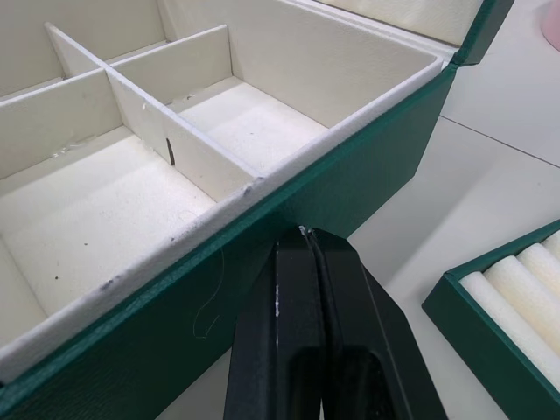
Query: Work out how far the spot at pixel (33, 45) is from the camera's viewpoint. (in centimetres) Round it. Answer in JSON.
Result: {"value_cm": 21}
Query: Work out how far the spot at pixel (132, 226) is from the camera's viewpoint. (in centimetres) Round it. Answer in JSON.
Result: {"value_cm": 15}
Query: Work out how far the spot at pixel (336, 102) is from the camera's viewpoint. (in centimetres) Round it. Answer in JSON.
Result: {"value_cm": 18}
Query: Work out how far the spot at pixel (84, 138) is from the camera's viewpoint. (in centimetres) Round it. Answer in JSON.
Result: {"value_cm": 18}
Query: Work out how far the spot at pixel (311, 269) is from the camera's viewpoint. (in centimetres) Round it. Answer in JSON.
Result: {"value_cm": 7}
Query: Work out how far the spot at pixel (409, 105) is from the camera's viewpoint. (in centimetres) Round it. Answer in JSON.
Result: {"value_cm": 11}
